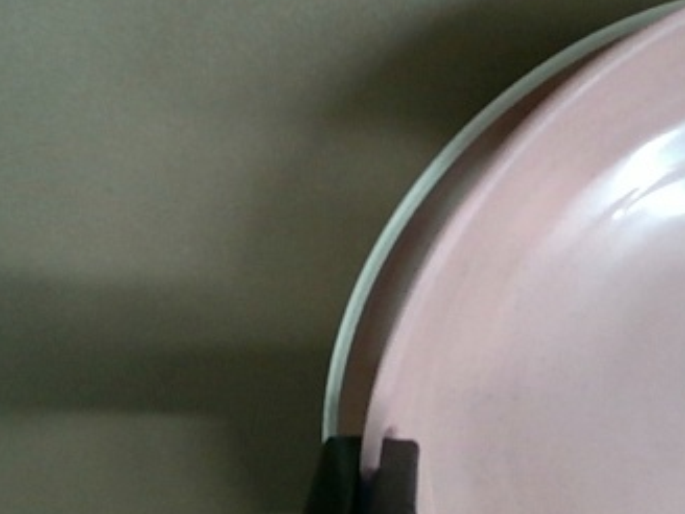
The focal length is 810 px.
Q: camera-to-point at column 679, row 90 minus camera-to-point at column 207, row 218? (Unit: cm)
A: -2.9 cm
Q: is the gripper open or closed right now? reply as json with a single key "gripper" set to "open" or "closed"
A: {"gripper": "closed"}
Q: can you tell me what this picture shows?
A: it's a close-up of a glossy pink dish over another one with a pale rim, on a dull brownish-grey surface, with dark gripper fingers at the bottom edge.
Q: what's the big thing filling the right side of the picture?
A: it's a shiny pink dish that looks like a plate.
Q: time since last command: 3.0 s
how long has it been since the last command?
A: 3.0 s
